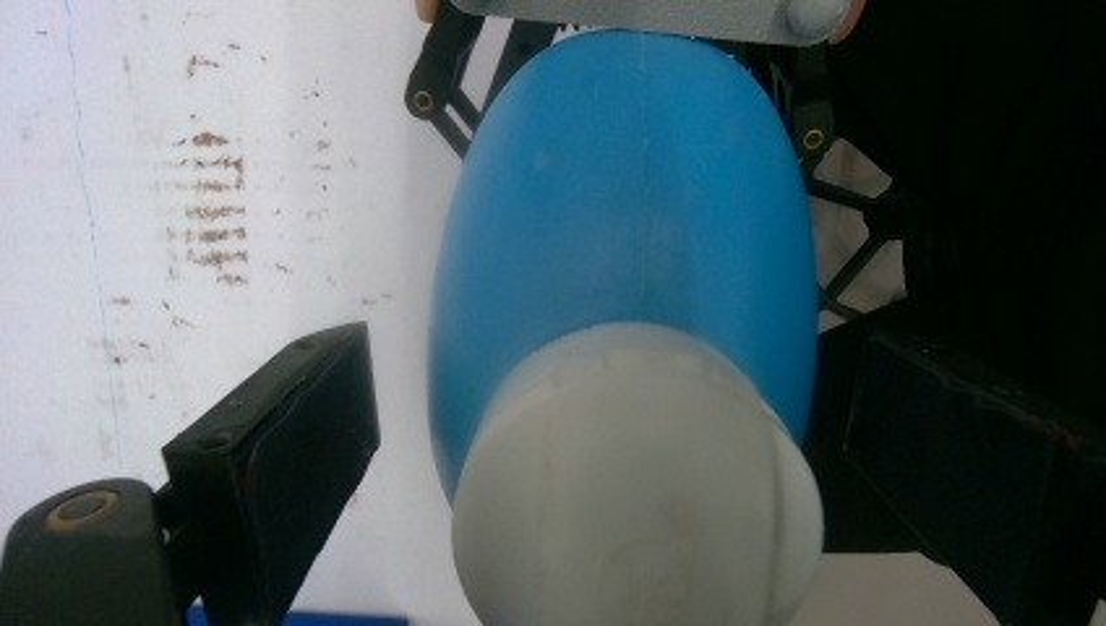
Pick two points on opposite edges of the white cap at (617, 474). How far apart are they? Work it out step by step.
Physical span ≈ 4.2 cm
Opposite edges: (463, 474), (809, 474)
Apparent span = 809 - 463 = 346 px
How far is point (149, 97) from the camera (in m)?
0.323
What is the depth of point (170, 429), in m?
0.362
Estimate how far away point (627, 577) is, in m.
0.067
